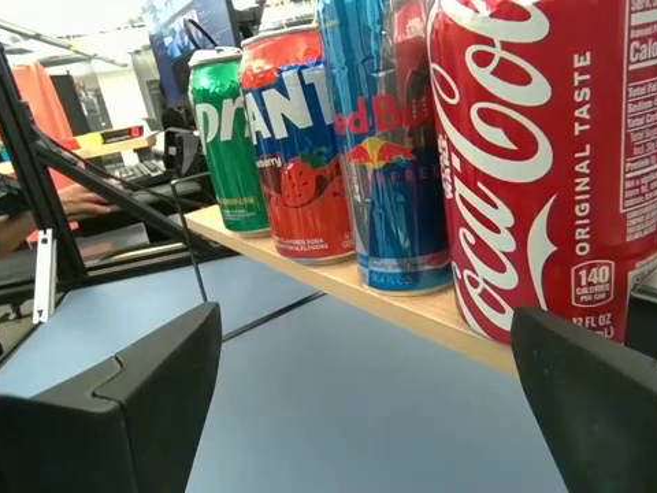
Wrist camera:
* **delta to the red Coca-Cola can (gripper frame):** 5.7 centimeters to the right, 3.5 centimeters up and 4.4 centimeters forward
